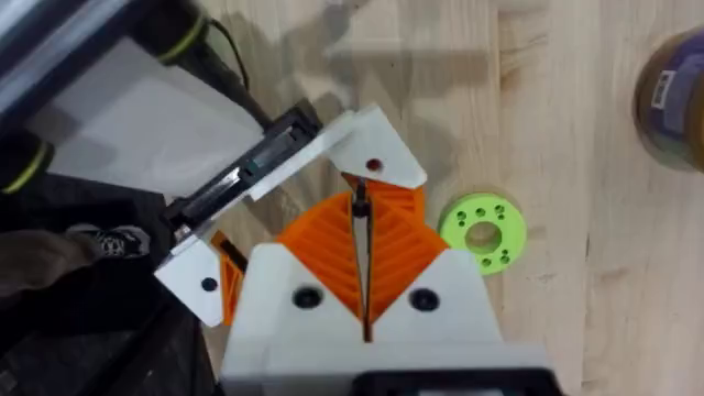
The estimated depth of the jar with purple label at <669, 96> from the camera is 33.1 cm.
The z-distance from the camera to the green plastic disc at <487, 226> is 42.5 cm.
